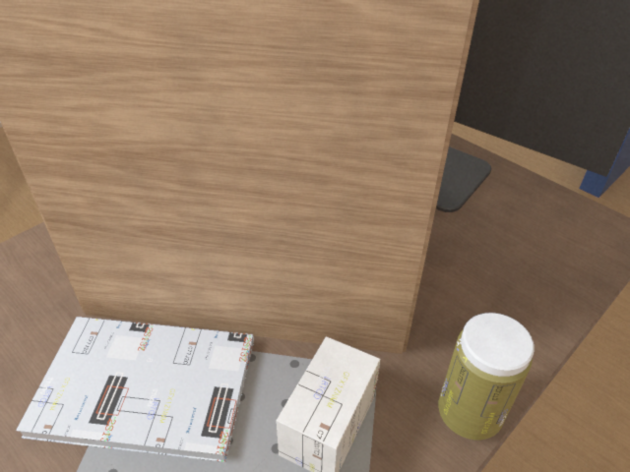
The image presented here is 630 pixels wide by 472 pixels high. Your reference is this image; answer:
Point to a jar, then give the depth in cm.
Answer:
(485, 375), 56.3 cm

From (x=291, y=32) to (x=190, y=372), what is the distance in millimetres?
428

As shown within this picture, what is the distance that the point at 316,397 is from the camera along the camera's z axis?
1.957ft

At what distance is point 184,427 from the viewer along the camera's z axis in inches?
25.08

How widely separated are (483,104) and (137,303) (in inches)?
23.30

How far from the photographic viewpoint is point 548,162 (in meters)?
2.62

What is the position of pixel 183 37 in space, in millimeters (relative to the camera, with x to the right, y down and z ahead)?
(-111, -167, 473)

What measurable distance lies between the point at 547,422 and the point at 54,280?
1452 mm

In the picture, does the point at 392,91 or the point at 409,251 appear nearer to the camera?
the point at 392,91

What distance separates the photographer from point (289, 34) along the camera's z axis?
0.46m

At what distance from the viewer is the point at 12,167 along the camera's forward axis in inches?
100.32

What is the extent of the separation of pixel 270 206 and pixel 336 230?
75mm

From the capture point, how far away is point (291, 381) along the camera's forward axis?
70.3 cm

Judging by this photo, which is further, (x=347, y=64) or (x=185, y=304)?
(x=185, y=304)

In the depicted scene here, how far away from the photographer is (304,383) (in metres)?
0.61

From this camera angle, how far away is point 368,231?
1.951ft

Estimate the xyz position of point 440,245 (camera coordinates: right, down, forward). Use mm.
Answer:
(197, 15, 883)

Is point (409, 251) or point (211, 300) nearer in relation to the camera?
point (409, 251)
